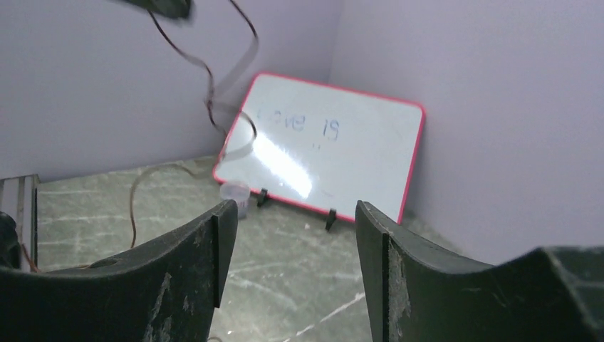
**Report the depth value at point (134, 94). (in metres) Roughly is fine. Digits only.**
0.64

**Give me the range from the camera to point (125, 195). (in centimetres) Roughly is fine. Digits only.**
62

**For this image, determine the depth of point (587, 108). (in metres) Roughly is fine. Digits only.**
0.46

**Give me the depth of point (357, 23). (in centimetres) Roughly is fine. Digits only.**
80

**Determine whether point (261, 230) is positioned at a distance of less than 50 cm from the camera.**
no

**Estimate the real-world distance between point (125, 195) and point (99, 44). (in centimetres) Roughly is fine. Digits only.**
29

